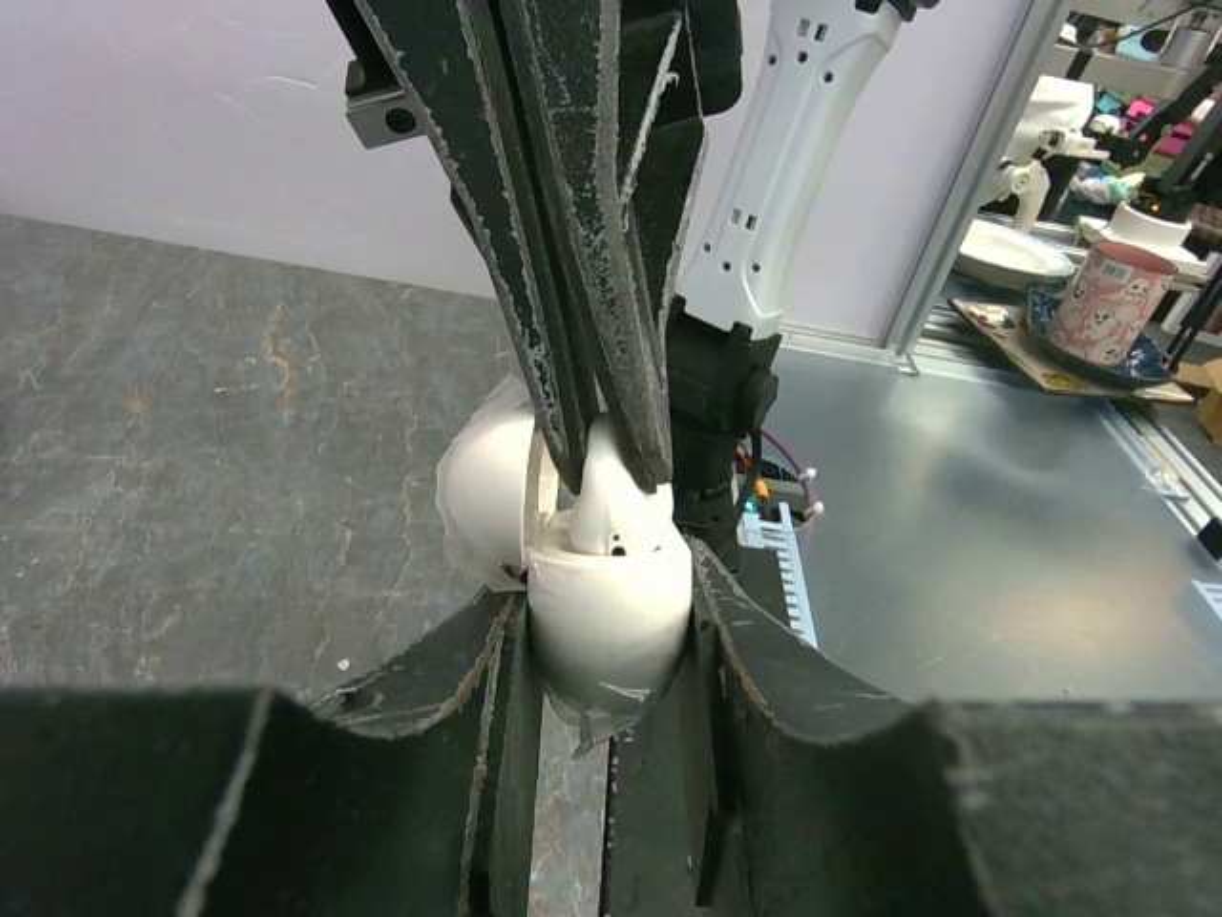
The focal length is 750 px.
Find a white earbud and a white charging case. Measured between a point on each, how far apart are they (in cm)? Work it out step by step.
White earbud: at (621, 512), depth ≈ 10.2 cm
White charging case: at (608, 619), depth ≈ 10.3 cm
Gap in the image plane ≈ 1.5 cm
Depth gap = 10.3 − 10.2 = 0.1 cm
Total distance = √(gap in the image plane² + depth gap²) = √(1.5² + 0.1²) = 1.5 cm
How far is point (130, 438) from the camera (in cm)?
52.0
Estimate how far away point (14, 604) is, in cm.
40.3
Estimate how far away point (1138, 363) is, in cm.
82.1
